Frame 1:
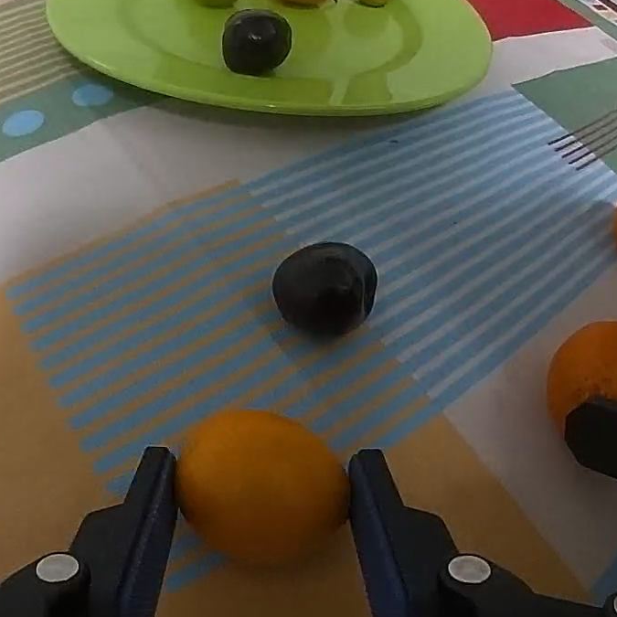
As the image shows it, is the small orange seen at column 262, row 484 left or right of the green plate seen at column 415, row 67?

left

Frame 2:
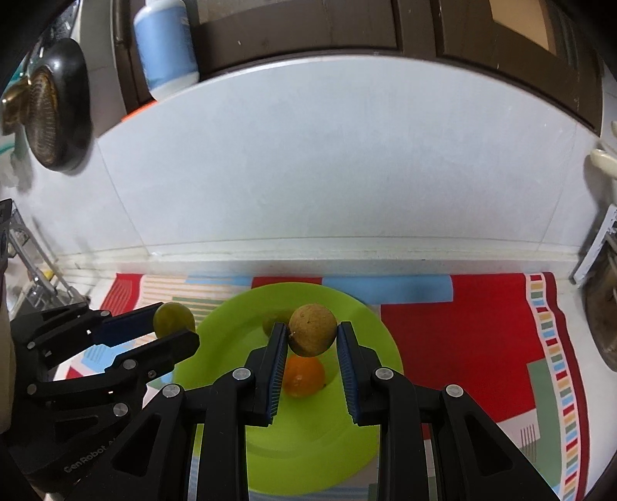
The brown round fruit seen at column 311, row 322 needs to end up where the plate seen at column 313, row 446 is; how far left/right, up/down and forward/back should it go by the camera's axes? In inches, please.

right by 0.1, down by 4.8, forward by 1.7

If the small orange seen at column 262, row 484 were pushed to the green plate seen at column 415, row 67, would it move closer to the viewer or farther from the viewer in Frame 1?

farther

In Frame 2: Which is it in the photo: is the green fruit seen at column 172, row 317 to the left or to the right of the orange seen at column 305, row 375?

left

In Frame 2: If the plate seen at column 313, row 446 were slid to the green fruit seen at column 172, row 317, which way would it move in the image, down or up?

up

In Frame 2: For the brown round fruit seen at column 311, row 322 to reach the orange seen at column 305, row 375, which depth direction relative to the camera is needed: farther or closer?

farther

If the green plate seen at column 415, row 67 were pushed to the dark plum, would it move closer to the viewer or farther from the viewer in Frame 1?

closer

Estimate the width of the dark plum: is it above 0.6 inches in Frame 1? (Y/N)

Y

